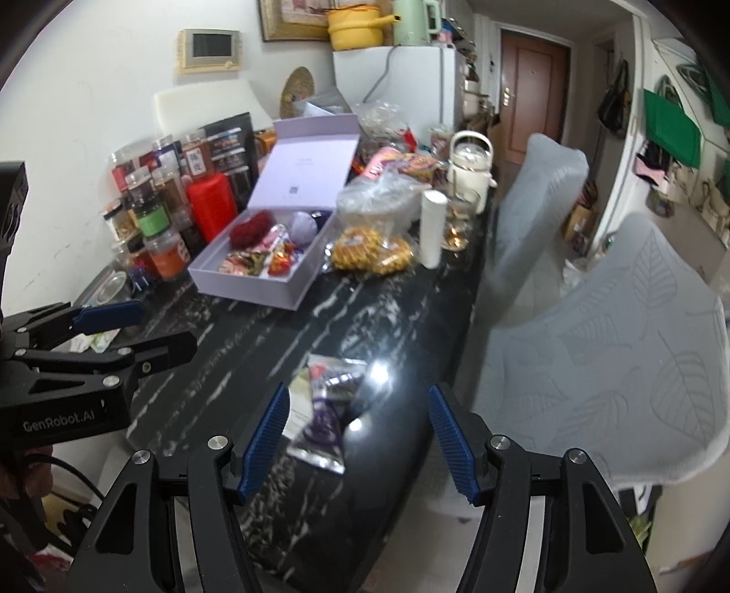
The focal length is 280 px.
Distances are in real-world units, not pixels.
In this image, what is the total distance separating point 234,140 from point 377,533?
30.23 inches

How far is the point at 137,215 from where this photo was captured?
406 millimetres

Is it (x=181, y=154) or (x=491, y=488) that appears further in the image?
(x=181, y=154)

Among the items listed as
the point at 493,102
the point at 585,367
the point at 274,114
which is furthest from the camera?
the point at 493,102

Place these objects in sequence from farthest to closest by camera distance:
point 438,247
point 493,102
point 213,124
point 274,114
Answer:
point 493,102
point 274,114
point 213,124
point 438,247

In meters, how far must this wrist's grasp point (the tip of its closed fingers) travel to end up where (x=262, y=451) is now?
0.059

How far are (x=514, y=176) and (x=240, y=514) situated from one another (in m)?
3.452

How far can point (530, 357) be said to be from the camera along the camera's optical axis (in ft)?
1.575

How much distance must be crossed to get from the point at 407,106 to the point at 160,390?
119.6 centimetres

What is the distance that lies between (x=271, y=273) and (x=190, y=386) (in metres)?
0.238

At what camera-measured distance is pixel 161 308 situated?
1.509ft

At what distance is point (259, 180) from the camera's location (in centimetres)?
58.6

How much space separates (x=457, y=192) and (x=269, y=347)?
43.5cm

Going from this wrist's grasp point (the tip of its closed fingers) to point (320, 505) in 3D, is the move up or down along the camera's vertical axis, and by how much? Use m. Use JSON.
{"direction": "down", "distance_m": 0.166}

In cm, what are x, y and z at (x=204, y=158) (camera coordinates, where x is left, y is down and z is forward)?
(32.9, -32.7, 46.8)

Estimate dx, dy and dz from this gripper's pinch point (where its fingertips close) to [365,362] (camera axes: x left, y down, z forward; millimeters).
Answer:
(-7, 30, 233)

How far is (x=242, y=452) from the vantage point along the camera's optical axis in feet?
0.235

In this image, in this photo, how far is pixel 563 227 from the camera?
180.5 cm

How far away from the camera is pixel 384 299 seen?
0.436m

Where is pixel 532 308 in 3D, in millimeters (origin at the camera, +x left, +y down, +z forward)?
(-953, -16, 1337)

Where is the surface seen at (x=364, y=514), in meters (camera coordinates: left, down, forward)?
(-0.005, 0.208, 0.234)

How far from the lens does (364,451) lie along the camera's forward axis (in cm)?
28.3

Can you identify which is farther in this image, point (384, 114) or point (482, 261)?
point (384, 114)

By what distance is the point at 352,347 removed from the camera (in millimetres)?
378

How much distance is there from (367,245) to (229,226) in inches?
12.04

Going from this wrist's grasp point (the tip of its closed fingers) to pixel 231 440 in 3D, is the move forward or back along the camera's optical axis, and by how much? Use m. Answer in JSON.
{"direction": "back", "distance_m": 0.053}

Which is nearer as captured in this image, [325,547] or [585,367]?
[325,547]
